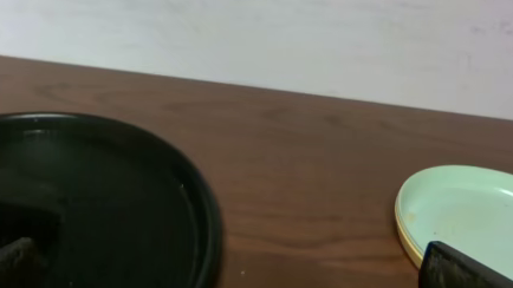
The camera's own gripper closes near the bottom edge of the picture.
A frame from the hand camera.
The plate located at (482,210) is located 15.1 in from the end effector's fingertips.
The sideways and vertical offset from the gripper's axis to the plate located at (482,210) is 10.0 in right and 6.1 in down.
